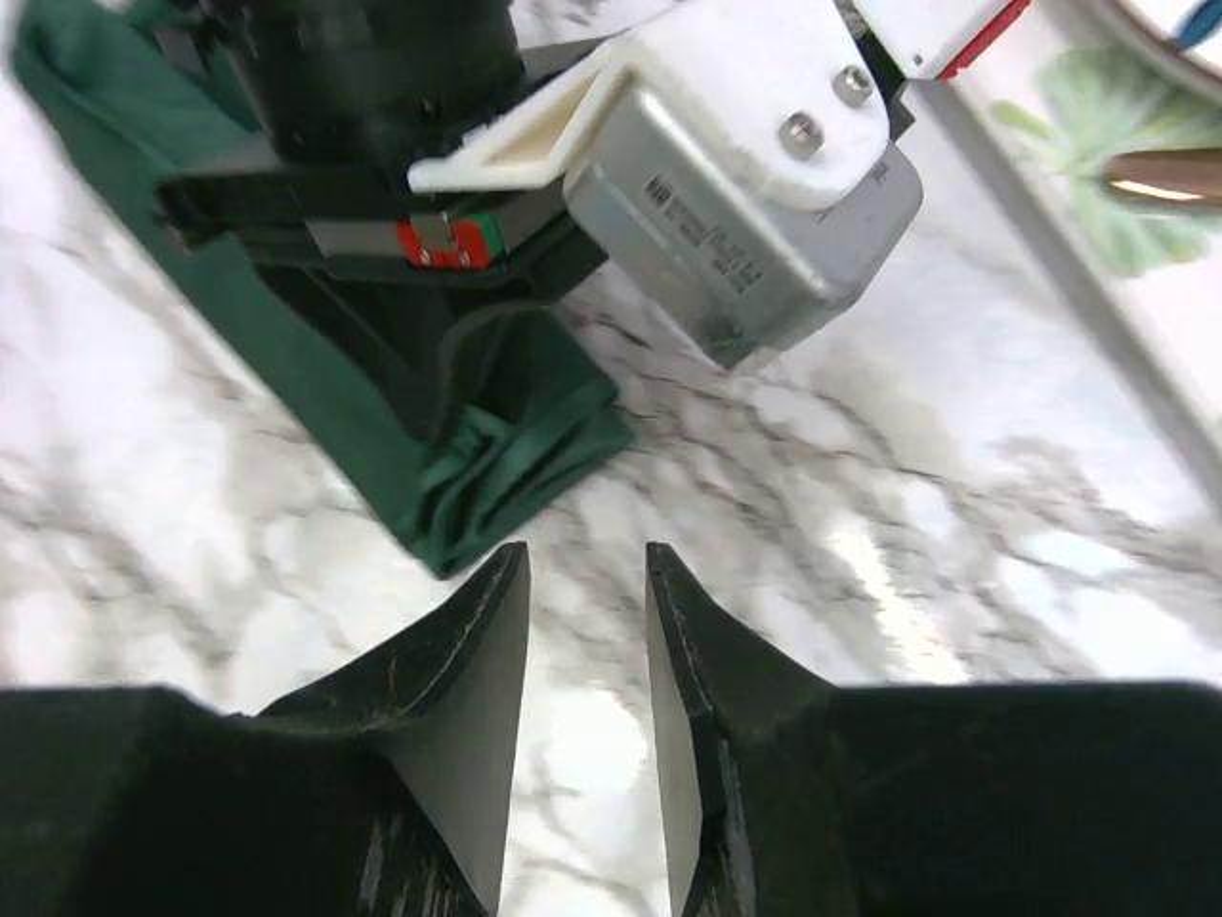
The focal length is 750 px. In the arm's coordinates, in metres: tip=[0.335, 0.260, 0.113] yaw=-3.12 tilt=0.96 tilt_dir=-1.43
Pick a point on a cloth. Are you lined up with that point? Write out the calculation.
Cloth: pixel (138, 119)
Spot straight below the gripper: (649, 544)
Offset right in the picture ≈ -0.179 m
Offset up in the picture ≈ 0.153 m
Picture right, in the arm's axes = (cos(yaw), sin(yaw)) = (cos(-3.12), sin(-3.12)) = (-1.000, -0.022)
Picture up, in the arm's axes = (-sin(yaw), cos(yaw)) = (0.022, -1.000)
Move = offset right · picture right + offset up · picture up = -0.179 · (-1.000, -0.022) + 0.153 · (0.022, -1.000) = (0.182, -0.149) m
New position = tip + move = (0.335, 0.260) + (0.182, -0.149) = (0.517, 0.111) m
Distance to move = √(0.182² + (-0.149)²) = 0.235 m
Lined up (within 0.02 m)? 0.235 ≥ 0.02, so no
